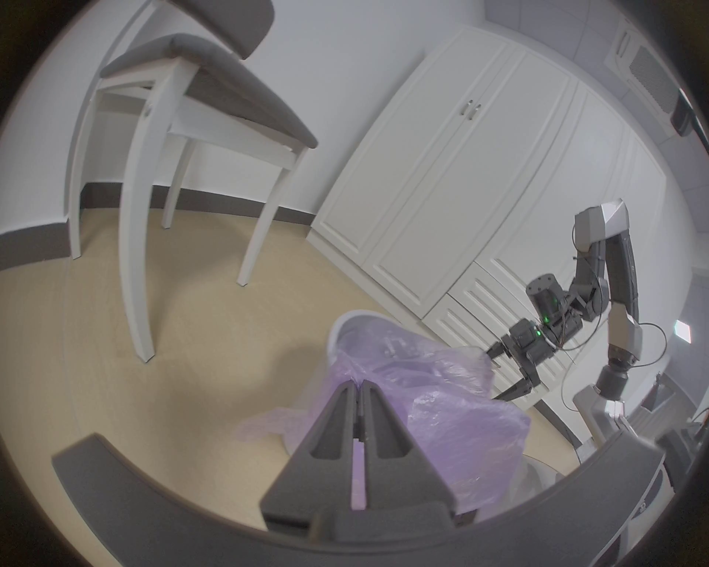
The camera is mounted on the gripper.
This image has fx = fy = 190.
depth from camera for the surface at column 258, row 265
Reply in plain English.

The image puts the surface at column 258, row 265 at a depth of 64.8 centimeters.

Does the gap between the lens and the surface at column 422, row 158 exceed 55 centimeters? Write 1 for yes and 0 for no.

1

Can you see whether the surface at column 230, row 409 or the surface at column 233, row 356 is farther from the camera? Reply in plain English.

Seen from the camera, of the surface at column 230, row 409 and the surface at column 233, row 356 the further one is the surface at column 233, row 356.

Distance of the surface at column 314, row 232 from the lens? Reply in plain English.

The surface at column 314, row 232 is at a depth of 108.4 centimeters.

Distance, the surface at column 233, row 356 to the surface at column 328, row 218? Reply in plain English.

distance from the surface at column 233, row 356 to the surface at column 328, row 218 is roughly 85.5 centimeters

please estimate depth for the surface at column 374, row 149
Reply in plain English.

From the lens, the surface at column 374, row 149 is about 84.7 centimeters away.

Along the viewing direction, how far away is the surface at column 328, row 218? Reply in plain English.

The distance between the lens and the surface at column 328, row 218 is 102.1 centimeters.

